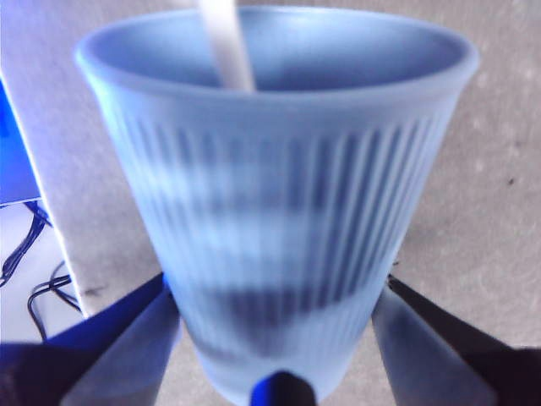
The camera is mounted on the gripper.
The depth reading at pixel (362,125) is 6.0 cm.
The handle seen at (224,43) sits 10.9 cm from the camera.
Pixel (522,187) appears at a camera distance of 24.2 cm.
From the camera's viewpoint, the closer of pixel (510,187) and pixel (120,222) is pixel (120,222).
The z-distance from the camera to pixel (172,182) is 6.8 cm.
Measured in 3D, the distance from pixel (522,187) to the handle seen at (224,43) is 21.9 cm.
